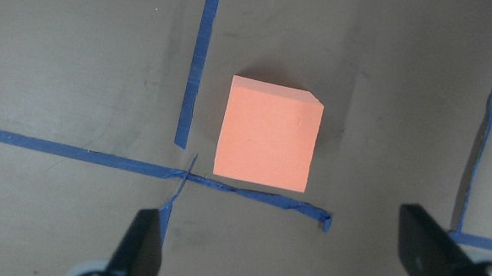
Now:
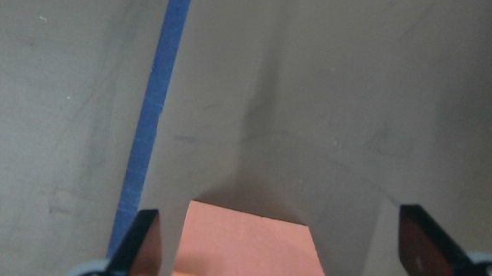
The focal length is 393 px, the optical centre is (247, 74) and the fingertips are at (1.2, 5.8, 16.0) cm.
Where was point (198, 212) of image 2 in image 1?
[238, 82]
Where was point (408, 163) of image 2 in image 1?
[372, 48]
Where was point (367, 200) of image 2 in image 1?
[347, 73]
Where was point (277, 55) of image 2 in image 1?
out of view
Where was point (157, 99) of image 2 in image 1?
[212, 9]
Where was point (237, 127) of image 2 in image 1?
[262, 26]
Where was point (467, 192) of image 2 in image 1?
[412, 67]
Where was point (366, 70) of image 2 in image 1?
out of view
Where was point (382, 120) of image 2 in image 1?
[355, 20]
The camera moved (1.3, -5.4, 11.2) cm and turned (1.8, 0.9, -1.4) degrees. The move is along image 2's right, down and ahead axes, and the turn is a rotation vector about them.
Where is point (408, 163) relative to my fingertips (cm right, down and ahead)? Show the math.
Same point in image 1: (372, 48)
Lens distortion: small
Corrected for the turn = (372, 48) rotated by (-1.8, -0.9, 1.4) degrees = (366, 63)
Disparity in y = 63 − 163 = -100 px
Pixels from centre = 63 − 74 = -11 px
Depth = (focal length × move down − pixels from centre × move ahead) / disparity = (393 × (-5.4) − (-11) × 11.2) / (-100) = (-2122.2 − (-123.2)) / (-100) = -1999 / (-100) = 20.0 cm
Right of the camera = (x − centre x) × depth / focal length = (408 − 247) × 20.0 / 393 = 8.2 cm
Down from the camera = (y − centre y) × depth / focal length = (163 − 74) × 20.0 / 393 = 4.5 cm
Offset = (right, down, depth) − fingertips = (8.2, 4.5, 20.0) − (1.2, 5.8, 16.0) = (7.0, -1.3, 4.0) cm
Between the fingers? no
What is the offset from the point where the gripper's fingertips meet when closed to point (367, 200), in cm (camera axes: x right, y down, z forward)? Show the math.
Same point in image 1: (347, 73)
Lens distortion: small
Corrected for the turn = (347, 73) rotated by (-1.8, -0.9, 1.4) degrees = (340, 88)
Disparity in y = 88 − 200 = -112 px
Pixels from centre = 88 − 74 = 14 px
Depth = (focal length × move down − pixels from centre × move ahead) / disparity = (393 × (-5.4) − 14 × 11.2) / (-112) = (-2122.2 − 156.8) / (-112) = -2279 / (-112) = 20.3 cm
Right of the camera = (x − centre x) × depth / focal length = (367 − 247) × 20.3 / 393 = 6.2 cm
Down from the camera = (y − centre y) × depth / focal length = (200 − 74) × 20.3 / 393 = 6.5 cm
Offset = (right, down, depth) − fingertips = (6.2, 6.5, 20.3) − (1.2, 5.8, 16.0) = (5.0, 0.7, 4.3) cm
Between the fingers? no
